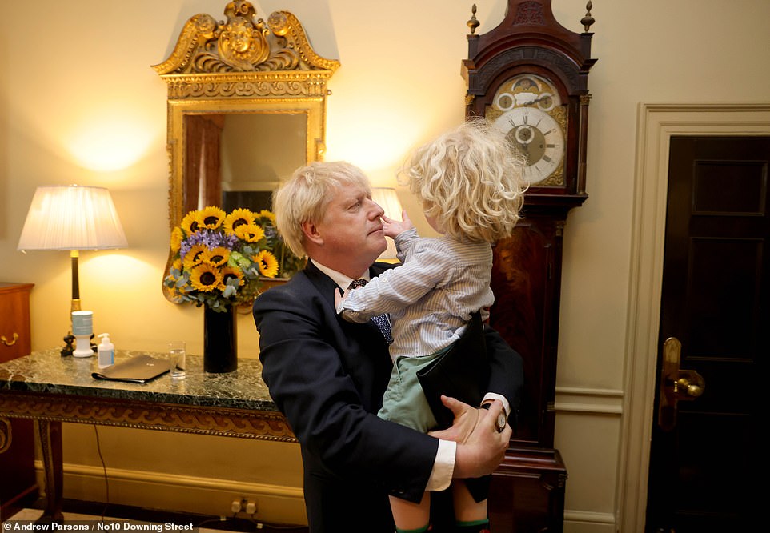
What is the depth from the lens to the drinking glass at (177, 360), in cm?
219.5
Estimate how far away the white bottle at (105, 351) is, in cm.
226.8
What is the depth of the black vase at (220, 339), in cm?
222.1
